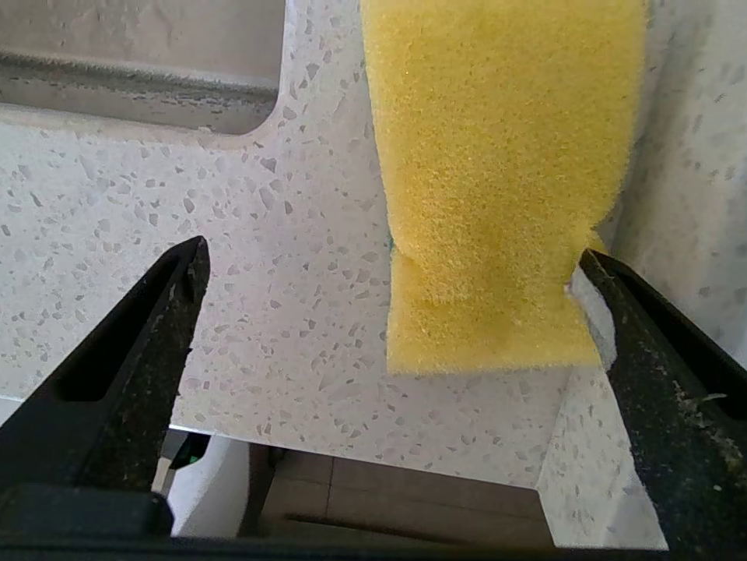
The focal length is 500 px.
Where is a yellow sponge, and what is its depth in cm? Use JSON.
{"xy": [503, 179], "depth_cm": 13.3}
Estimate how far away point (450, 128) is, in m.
0.129
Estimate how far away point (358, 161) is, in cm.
15.9
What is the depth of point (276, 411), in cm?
18.3
